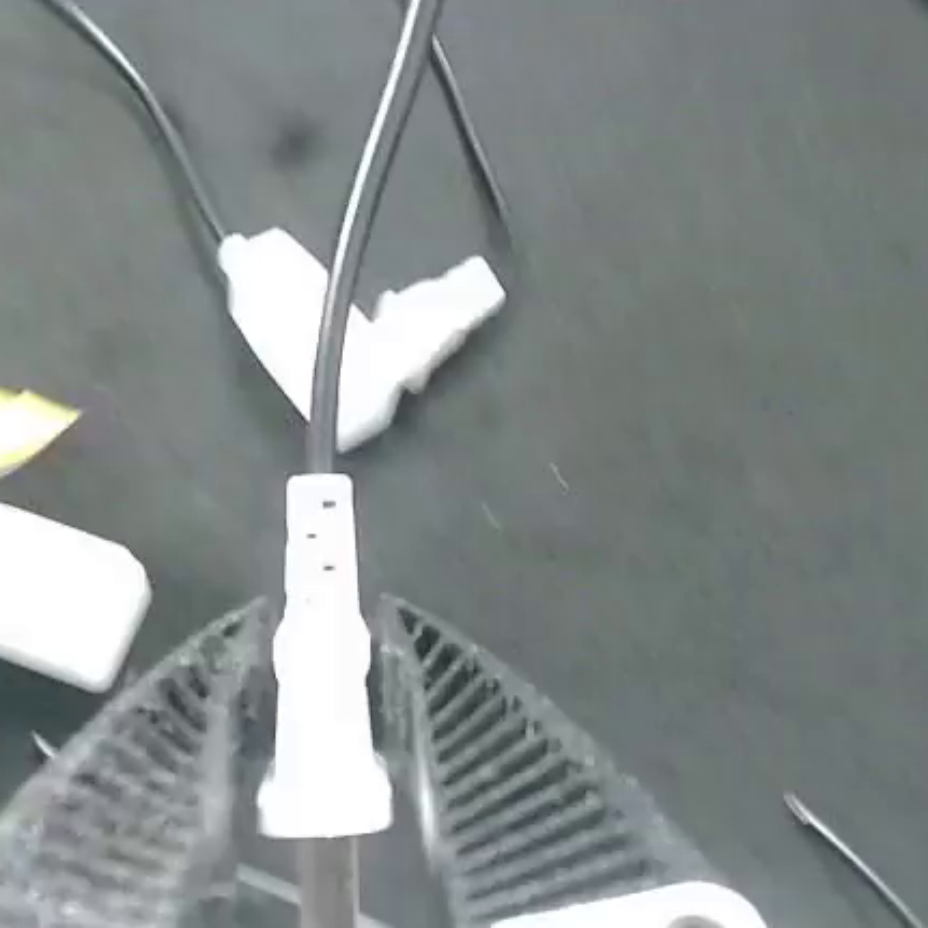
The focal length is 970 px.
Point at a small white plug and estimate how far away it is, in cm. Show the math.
Location: (326, 789)
Edges: (324, 476), (324, 836)
Span in pixels = 836 - 476 = 360 px
Physical span ≈ 4.6 cm
Depth = focal length × physical span / span in pixels = 970 × 4.6 / 360 = 12.4 cm
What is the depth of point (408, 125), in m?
0.327
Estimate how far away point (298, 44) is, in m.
0.333
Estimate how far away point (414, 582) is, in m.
0.265
